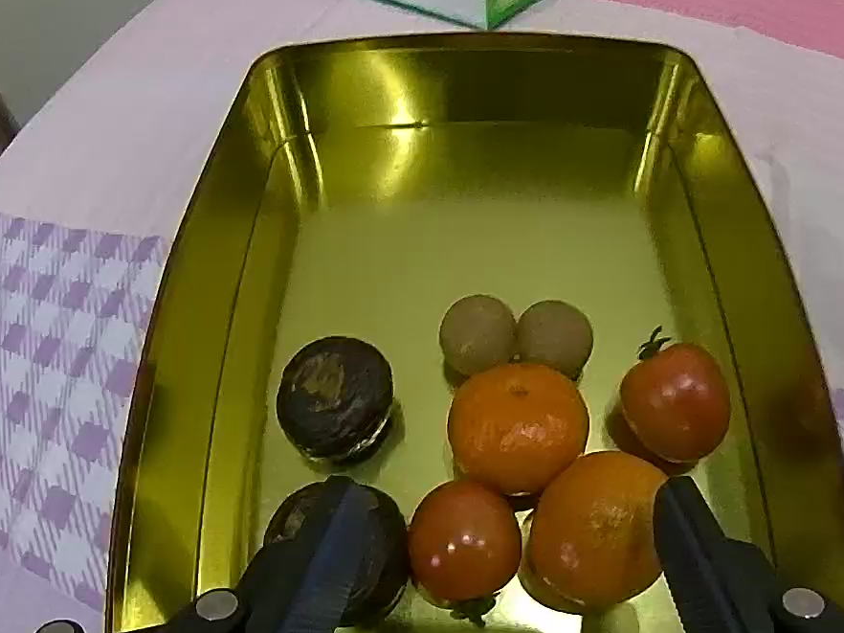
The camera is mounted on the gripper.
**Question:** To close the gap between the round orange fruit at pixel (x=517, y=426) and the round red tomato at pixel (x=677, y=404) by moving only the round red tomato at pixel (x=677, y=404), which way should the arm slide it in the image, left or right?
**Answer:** left

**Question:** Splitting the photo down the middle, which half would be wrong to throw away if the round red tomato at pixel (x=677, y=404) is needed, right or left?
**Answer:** right

